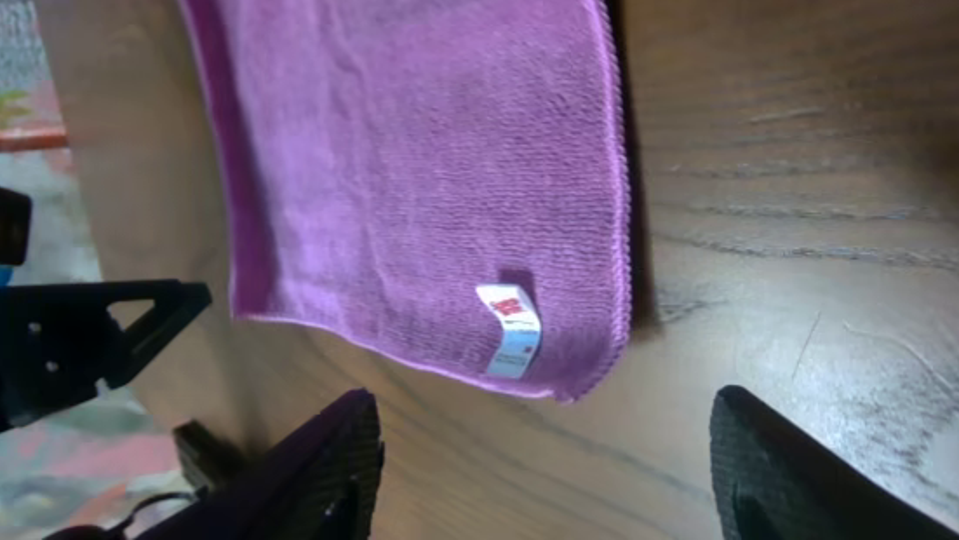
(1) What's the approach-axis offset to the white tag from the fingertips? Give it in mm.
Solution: 101 millimetres
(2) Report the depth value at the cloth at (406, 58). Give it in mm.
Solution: 221 millimetres
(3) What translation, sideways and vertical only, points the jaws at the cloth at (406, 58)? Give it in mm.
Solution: 52 millimetres to the left / 38 millimetres up
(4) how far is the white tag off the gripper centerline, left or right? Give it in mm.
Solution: 12 millimetres to the left
